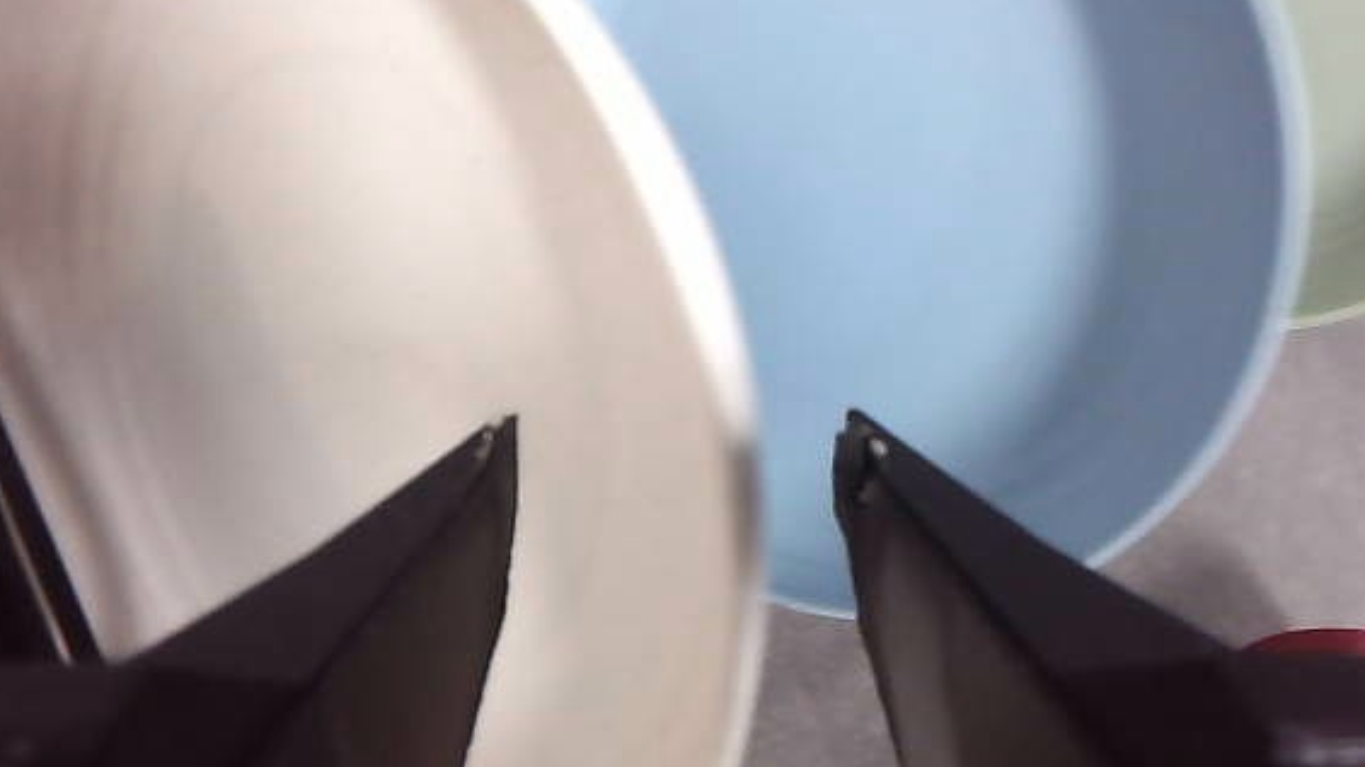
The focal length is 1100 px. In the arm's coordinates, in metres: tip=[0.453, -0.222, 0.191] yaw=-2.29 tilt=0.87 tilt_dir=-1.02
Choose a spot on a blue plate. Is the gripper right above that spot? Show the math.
Blue plate: at (952, 134)
Going straight down, the gripper lands at: (630, 490)
Offset right in the image ≈ 0.084 m
Offset up in the image ≈ 0.094 m
Image right, in the arm's axes = (cos(yaw), sin(yaw)) = (cos(-2.29), sin(-2.29)) = (-0.659, -0.752)
Image up, in the arm's axes = (-sin(yaw), cos(yaw)) = (0.752, -0.659)
Move = offset right · image right + offset up · image up = 0.084 · (-0.659, -0.752) + 0.094 · (0.752, -0.659) = (0.015, -0.125) m
Goal = tip + move = (0.453, -0.222) + (0.015, -0.125) = (0.468, -0.347) m
Length of the move = √(0.015² + (-0.125)²) = 0.126 m
Lined up (within 0.02 m)? 0.126 ≥ 0.02, so no
